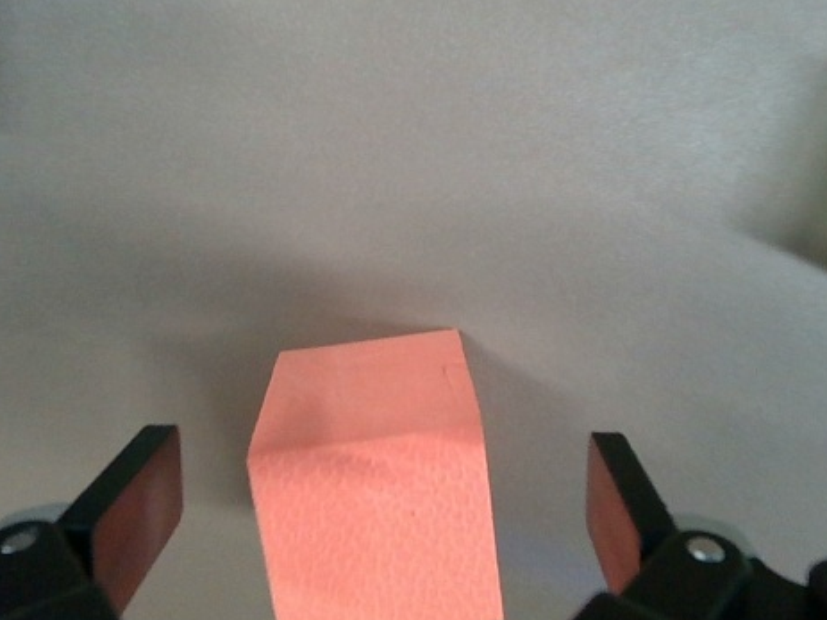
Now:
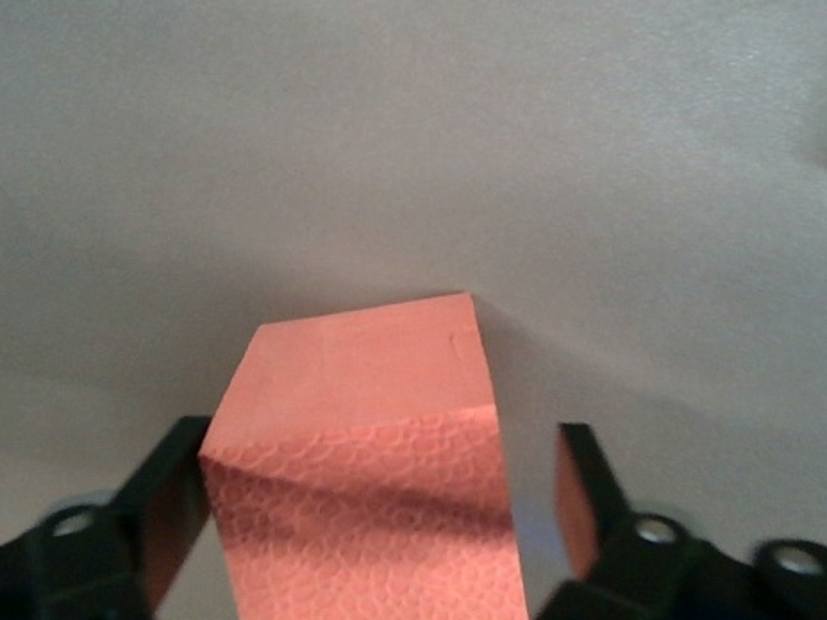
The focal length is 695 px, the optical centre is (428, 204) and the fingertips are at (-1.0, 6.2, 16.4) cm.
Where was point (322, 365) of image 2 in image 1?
[337, 388]
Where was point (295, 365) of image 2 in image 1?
[315, 387]
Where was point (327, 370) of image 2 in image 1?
[342, 392]
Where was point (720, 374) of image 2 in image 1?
[663, 402]
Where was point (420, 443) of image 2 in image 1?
[423, 454]
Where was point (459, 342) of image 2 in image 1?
[451, 372]
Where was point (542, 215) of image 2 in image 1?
[518, 265]
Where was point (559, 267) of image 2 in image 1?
[532, 309]
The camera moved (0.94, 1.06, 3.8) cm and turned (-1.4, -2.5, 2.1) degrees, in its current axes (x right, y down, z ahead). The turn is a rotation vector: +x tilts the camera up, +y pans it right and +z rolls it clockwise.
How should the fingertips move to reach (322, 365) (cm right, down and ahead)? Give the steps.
In image 1: (337, 388)
Lens distortion: small
Without the rotation = (337, 388) rotated by (1.4, 2.5, -2.1) degrees = (375, 372)
Disparity in x = 375 - 322 = 53 px
Pixels from centre = 375 - 428 = -53 px
Depth = (focal length * move right - pixels from centre * move ahead) / disparity = (695 * 0.94 - (-53) * 3.8) / 53 = (653.3 - (-201.4)) / 53 = 854.7 / 53 = 16.1 cm
Right of the camera = (x - centre x) * depth / focal length = (322 - 428) * 16.1 / 695 = -2.5 cm
Down from the camera = (y - centre y) * depth / focal length = (365 - 204) * 16.1 / 695 = 3.7 cm
From the fingertips = (right, down, depth) - fingertips = (-2.5, 3.7, 16.1) - (-1.0, 6.2, 16.4) = (-1.5, -2.5, -0.3) cm
Between the fingers? no
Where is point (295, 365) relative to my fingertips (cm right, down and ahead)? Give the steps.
In image 1: (315, 387)
Lens distortion: small
Without the rotation = (315, 387) rotated by (1.4, 2.5, -2.1) degrees = (353, 371)
Disparity in x = 353 - 295 = 58 px
Pixels from centre = 353 - 428 = -75 px
Depth = (focal length * move right - pixels from centre * move ahead) / disparity = (695 * 0.94 - (-75) * 3.8) / 58 = (653.3 - (-285)) / 58 = 938.3 / 58 = 16.2 cm
Right of the camera = (x - centre x) * depth / focal length = (295 - 428) * 16.2 / 695 = -3.1 cm
Down from the camera = (y - centre y) * depth / focal length = (365 - 204) * 16.2 / 695 = 3.8 cm
From the fingertips = (right, down, depth) - fingertips = (-3.1, 3.8, 16.2) - (-1.0, 6.2, 16.4) = (-2.1, -2.4, -0.2) cm
Between the fingers? no
